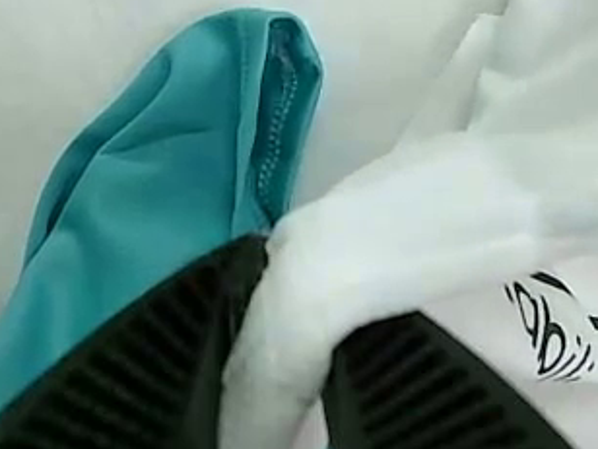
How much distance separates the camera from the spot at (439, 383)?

104 mm

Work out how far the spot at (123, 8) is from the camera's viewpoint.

277 mm

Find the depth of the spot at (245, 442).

127 mm

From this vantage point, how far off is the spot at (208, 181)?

260 mm

